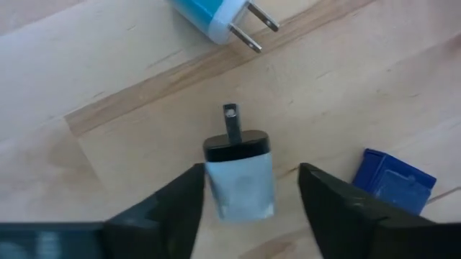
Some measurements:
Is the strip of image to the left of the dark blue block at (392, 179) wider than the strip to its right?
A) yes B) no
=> A
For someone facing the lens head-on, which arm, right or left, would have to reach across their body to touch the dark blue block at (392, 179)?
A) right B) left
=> A
